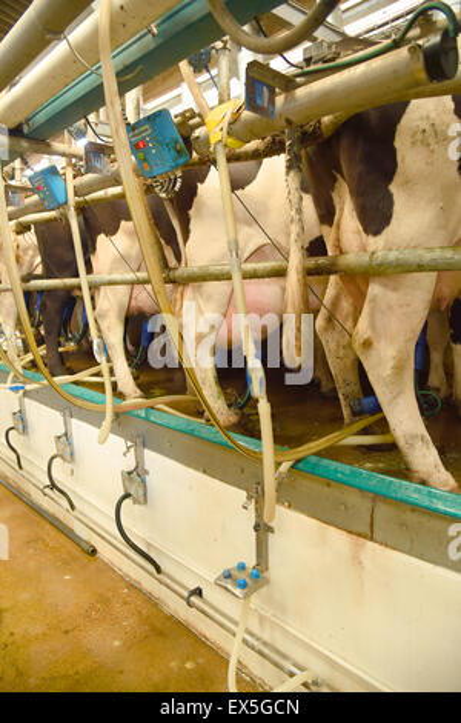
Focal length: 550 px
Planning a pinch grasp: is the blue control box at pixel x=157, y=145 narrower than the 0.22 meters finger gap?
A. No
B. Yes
B
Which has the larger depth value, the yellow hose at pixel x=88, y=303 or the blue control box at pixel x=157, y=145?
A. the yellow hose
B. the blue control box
A
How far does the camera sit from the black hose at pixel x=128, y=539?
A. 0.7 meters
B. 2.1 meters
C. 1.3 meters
B
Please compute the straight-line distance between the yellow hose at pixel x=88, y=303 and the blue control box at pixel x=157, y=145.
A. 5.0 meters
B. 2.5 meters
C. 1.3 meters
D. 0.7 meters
D
